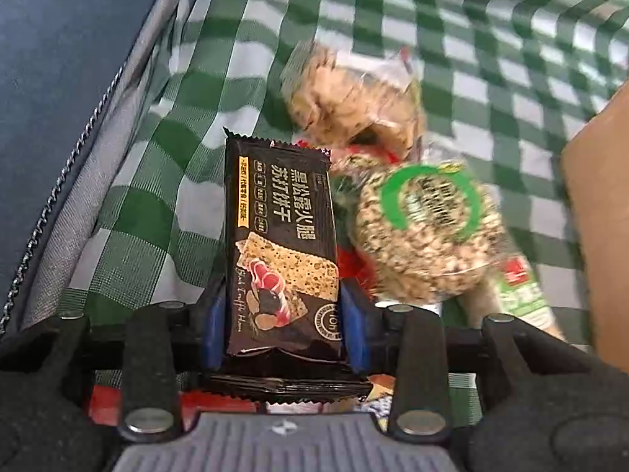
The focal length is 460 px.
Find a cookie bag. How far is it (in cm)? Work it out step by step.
Location: (343, 97)
Edge pixels: (283, 93), (421, 106)
Size in pixels = √((421 - 283)² + (106 - 93)²) = 139 px
Real size ≈ 8.8 cm
Depth = focal length · real size / size in pixels = 460 · 8.8 / 139 = 29.1 cm
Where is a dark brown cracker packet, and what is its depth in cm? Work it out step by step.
Location: (277, 193)
Edge pixels: (228, 247), (335, 245)
Size in pixels = √((335 - 228)² + (247 - 245)²) = 107 px
Real size ≈ 3.6 cm
Depth = focal length · real size / size in pixels = 460 · 3.6 / 107 = 15.5 cm
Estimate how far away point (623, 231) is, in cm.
24.8
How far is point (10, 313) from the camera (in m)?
0.16
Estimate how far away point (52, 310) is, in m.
0.18
